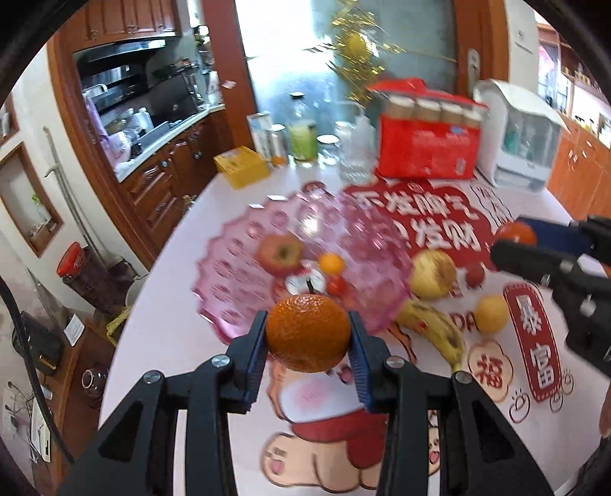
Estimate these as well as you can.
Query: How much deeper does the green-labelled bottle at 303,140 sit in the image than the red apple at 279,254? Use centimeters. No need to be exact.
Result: 22 centimetres
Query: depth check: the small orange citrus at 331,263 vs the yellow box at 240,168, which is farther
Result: The yellow box
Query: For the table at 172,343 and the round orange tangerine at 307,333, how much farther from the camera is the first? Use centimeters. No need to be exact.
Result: 20 centimetres
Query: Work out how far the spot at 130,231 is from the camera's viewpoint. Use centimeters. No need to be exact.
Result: 94 centimetres
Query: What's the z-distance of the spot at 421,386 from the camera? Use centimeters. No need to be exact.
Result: 6 centimetres
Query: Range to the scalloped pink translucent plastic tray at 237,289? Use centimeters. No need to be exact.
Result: 31 centimetres
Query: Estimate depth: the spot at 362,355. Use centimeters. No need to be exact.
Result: 8 centimetres
